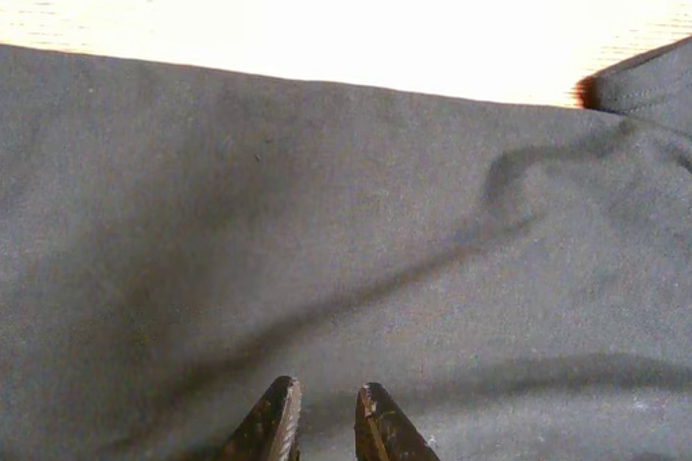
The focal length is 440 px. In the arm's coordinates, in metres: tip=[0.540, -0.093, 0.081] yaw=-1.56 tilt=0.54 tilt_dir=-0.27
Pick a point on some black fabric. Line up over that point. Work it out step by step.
Black fabric: pixel (192, 231)
Spot straight below the gripper: (294, 340)
Error right in the image ≈ -0.042 m
Error up in the image ≈ 0.043 m
Image right, in the arm's axes = (cos(yaw), sin(yaw)) = (cos(-1.56), sin(-1.56)) = (0.011, -1.000)
Image up, in the arm's axes = (-sin(yaw), cos(yaw)) = (1.000, 0.011)
Move = error right × image right + error up × image up = -0.042 × (0.011, -1.000) + 0.043 × (1.000, 0.011) = (0.043, 0.042) m
New position = tip + move = (0.540, -0.093) + (0.043, 0.042) = (0.583, -0.051) m
Length of the move = √(0.043² + 0.042²) = 0.060 m
Lined up already (within 0.02 m)? 0.060 ≥ 0.02, so no
